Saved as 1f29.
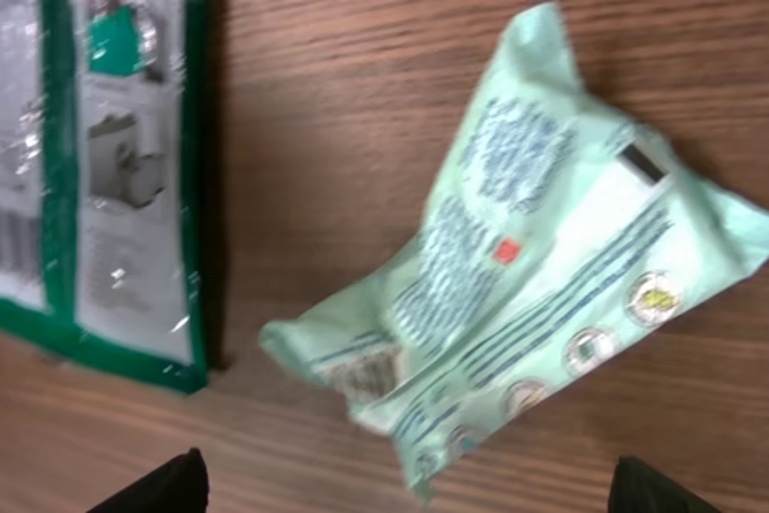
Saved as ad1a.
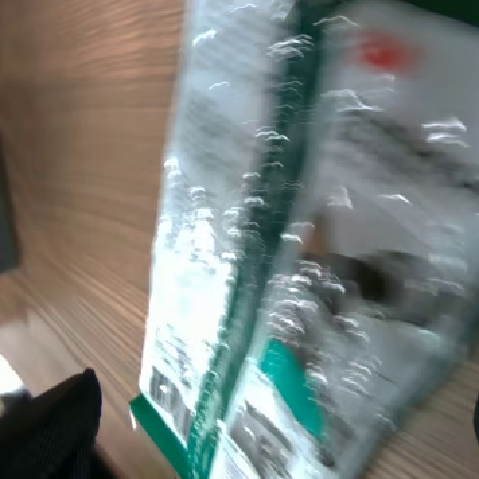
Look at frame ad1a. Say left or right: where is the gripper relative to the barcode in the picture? right
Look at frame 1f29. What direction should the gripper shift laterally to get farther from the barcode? right
